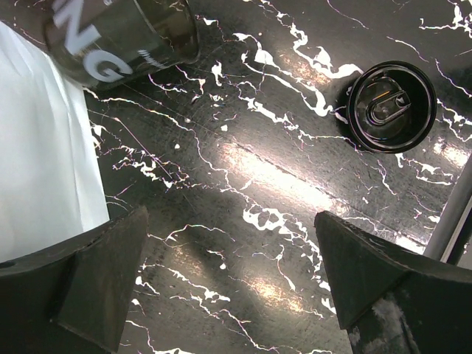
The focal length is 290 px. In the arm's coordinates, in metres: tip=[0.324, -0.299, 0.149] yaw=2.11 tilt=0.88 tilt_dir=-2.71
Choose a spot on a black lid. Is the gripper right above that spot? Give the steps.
Black lid: pixel (392, 99)
Spot straight below the gripper: (216, 200)
Error right in the image: about 0.179 m
Error up in the image: about 0.106 m
Image right, in the arm's axes = (cos(yaw), sin(yaw)) = (cos(2.11), sin(2.11)) = (-0.513, 0.858)
Image up, in the arm's axes = (-sin(yaw), cos(yaw)) = (-0.858, -0.513)
Move = error right * image right + error up * image up = 0.179 * (-0.513, 0.858) + 0.106 * (-0.858, -0.513) = (-0.183, 0.099) m
New position = tip + move = (0.324, -0.299) + (-0.183, 0.099) = (0.141, -0.200) m
Distance to move = sqrt((-0.183)^2 + 0.099^2) = 0.208 m
Lined up (within 0.02 m)? 0.208 >= 0.02, so no
